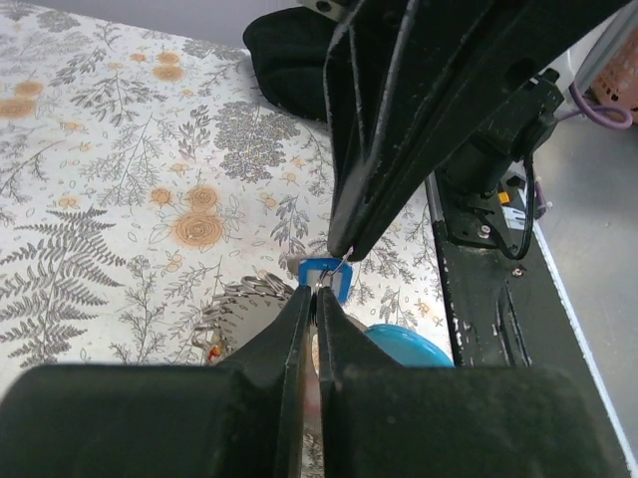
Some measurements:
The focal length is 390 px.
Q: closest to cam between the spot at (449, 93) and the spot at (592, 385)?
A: the spot at (449, 93)
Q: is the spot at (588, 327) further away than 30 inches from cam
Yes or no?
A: no
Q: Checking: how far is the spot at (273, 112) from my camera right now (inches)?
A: 19.7 inches
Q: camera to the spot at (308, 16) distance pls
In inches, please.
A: 19.7 inches
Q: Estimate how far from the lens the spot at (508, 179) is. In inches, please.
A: 19.5 inches
